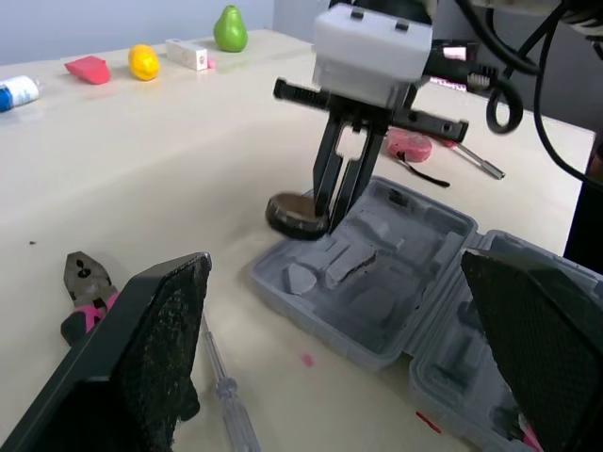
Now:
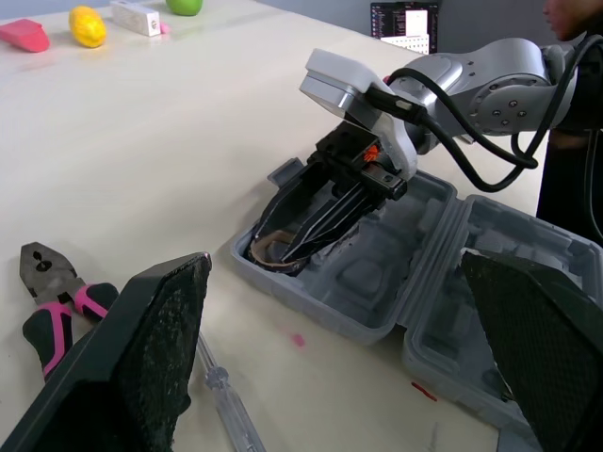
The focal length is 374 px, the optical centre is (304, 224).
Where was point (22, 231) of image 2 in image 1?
[69, 241]
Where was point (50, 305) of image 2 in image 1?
[86, 308]
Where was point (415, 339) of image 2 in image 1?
[421, 368]
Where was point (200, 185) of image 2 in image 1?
[229, 208]
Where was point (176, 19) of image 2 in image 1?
[223, 55]
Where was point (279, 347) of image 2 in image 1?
[288, 366]
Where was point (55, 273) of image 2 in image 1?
[93, 280]
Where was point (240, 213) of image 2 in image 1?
[264, 236]
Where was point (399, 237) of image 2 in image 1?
[415, 268]
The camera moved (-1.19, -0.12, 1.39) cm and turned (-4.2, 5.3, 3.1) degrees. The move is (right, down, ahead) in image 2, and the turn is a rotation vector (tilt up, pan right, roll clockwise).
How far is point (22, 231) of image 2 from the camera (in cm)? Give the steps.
In image 1: (69, 241)
Lens distortion: small
Corrected for the turn = (69, 241) rotated by (4.2, -5.3, -3.1) degrees = (19, 228)
Disparity in x = 19 - 22 = -3 px, too small to triangulate
Depth by eye ≈ 25.6 cm
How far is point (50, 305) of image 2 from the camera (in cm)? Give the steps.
In image 1: (86, 308)
Lens distortion: small
Corrected for the turn = (86, 308) rotated by (4.2, -5.3, -3.1) degrees = (45, 297)
Disparity in y = 297 - 305 = -8 px, too small to triangulate
Depth by eye ≈ 20.2 cm
